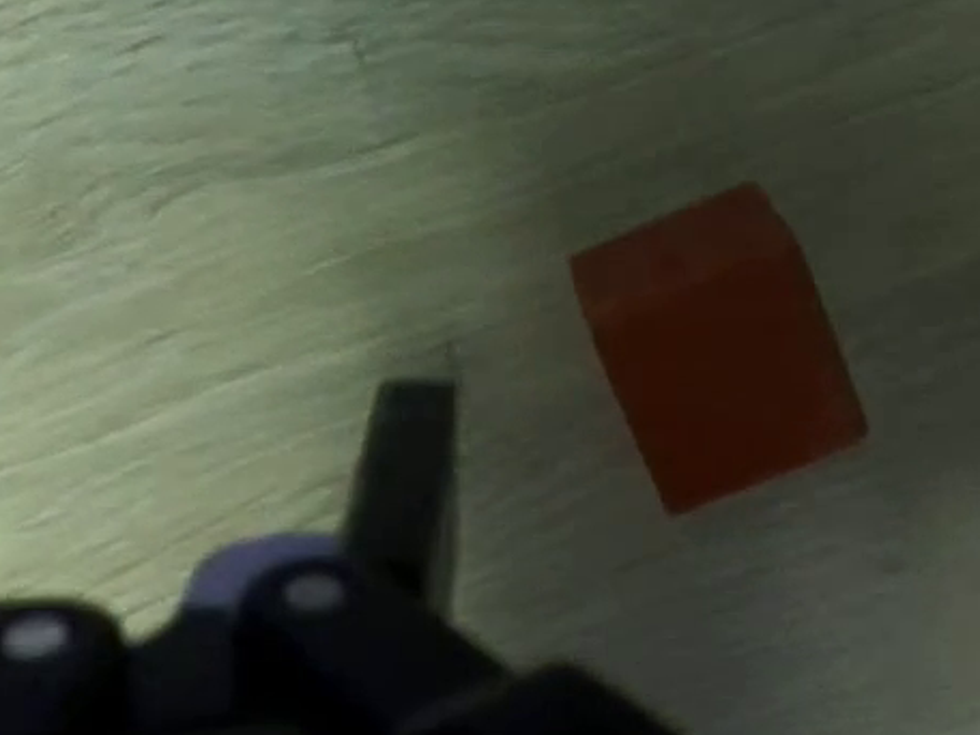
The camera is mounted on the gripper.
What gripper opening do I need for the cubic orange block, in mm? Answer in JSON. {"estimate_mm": 39}
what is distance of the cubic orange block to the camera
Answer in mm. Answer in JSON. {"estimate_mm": 273}
